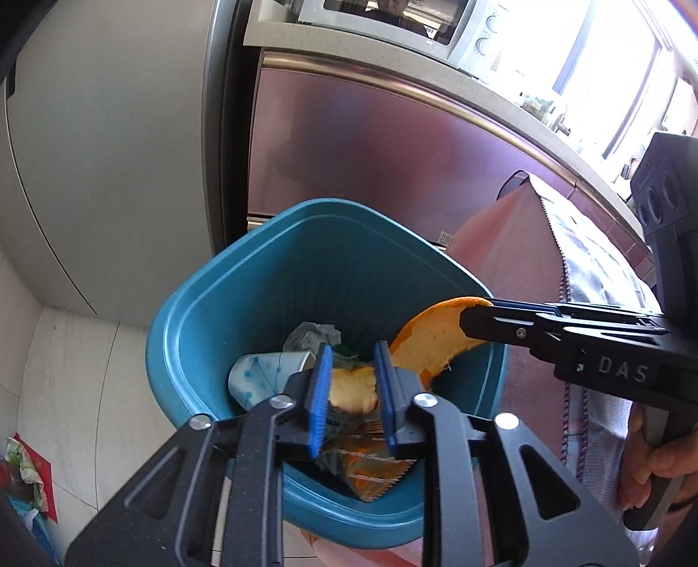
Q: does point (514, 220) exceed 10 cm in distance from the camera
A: yes
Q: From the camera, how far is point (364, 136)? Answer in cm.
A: roughly 40.4 cm
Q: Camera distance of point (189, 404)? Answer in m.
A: roughly 0.097 m
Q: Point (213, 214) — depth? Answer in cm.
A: roughly 42.0 cm
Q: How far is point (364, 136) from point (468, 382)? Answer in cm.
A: roughly 39.7 cm
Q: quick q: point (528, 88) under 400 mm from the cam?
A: no
